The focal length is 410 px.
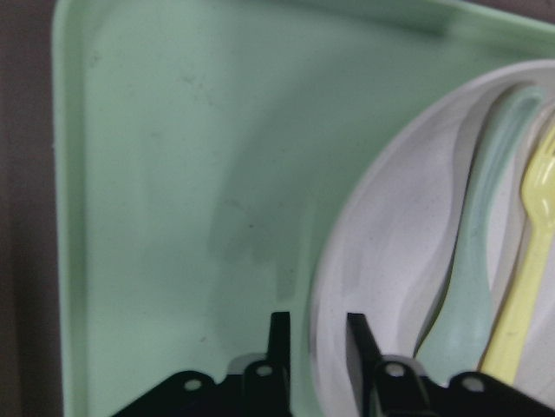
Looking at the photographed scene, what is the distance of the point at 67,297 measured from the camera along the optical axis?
0.168 meters

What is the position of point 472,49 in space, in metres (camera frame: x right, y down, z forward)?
(0.093, -0.079, 0.202)

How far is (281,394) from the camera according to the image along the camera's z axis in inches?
3.85

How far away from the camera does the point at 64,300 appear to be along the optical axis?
0.550 ft

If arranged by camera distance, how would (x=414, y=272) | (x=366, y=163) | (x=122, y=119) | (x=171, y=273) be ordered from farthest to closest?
(x=414, y=272) → (x=366, y=163) → (x=171, y=273) → (x=122, y=119)

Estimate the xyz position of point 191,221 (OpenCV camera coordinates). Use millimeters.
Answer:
(-41, 6, 176)

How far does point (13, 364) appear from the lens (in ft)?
0.551

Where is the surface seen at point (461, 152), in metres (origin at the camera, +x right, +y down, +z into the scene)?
(0.093, -0.029, 0.212)

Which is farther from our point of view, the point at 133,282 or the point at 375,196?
the point at 375,196

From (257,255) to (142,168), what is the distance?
0.065 metres

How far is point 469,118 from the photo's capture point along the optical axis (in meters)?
0.200

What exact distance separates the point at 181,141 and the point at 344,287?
0.110 meters

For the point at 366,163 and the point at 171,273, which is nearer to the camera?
the point at 171,273

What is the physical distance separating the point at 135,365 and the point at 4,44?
139 mm

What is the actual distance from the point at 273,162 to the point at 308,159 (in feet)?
0.057

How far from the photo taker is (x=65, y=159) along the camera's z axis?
155mm

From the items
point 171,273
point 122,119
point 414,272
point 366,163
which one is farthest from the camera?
point 414,272

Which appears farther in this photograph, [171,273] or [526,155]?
[526,155]

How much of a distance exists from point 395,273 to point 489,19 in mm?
134

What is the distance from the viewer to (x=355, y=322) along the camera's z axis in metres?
0.143

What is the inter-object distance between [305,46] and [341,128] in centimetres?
4.0

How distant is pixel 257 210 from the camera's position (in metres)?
0.186

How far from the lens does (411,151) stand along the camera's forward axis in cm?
20.3
